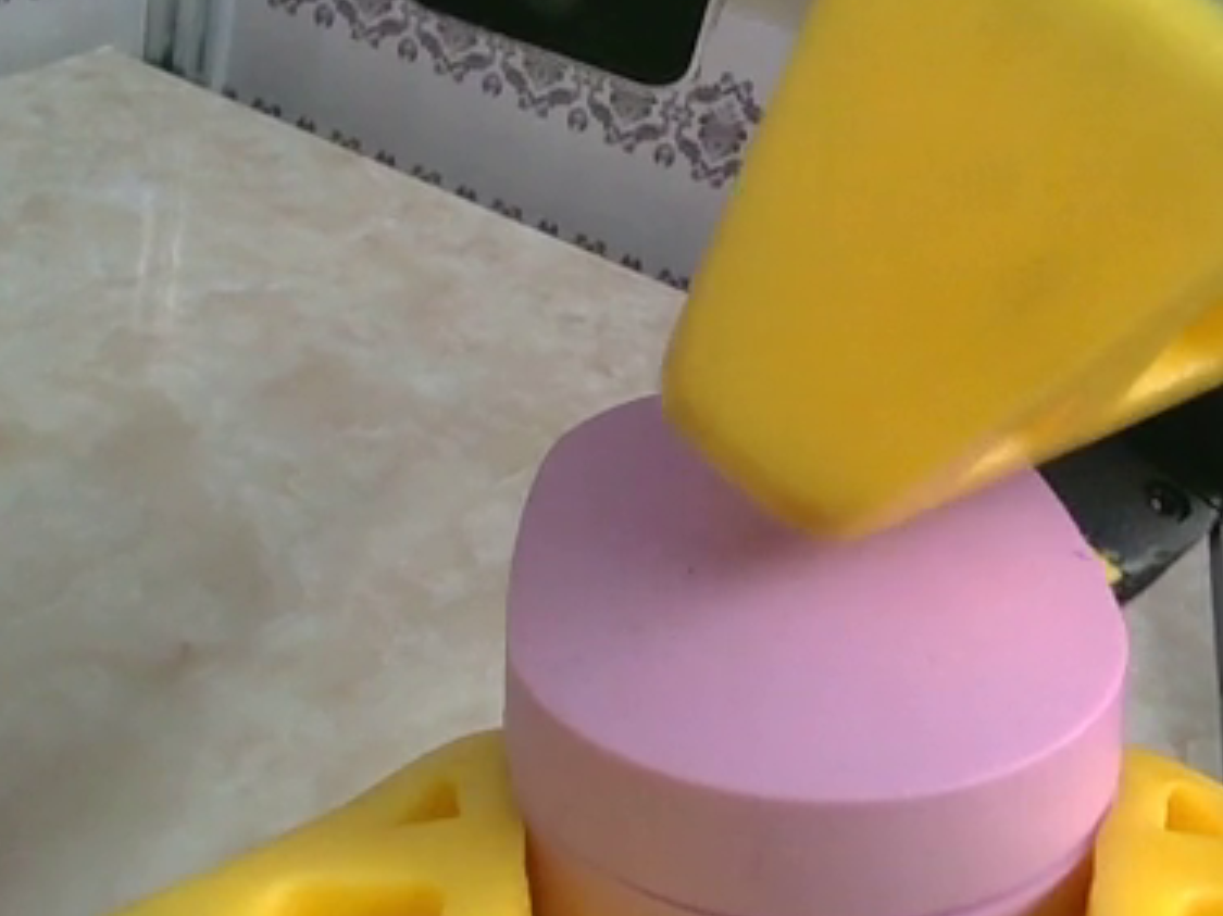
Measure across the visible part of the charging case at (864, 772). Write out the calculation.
Physical span ≈ 3.5 cm
Opposite edges: (506, 699), (1104, 821)
Span in the image = √((1104 - 506)² + (821 - 699)²) = 610 px
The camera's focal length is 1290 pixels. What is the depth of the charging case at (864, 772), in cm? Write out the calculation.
Depth = focal length · physical span / span in the image = 1290 · 3.5 / 610 = 7.4 cm
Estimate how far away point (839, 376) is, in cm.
7.1
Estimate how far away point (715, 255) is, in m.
0.07
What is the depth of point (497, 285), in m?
0.68
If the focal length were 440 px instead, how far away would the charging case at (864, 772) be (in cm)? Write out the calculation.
Depth = focal length · physical span / span in the image = 440 · 3.5 / 610 = 2.5 cm
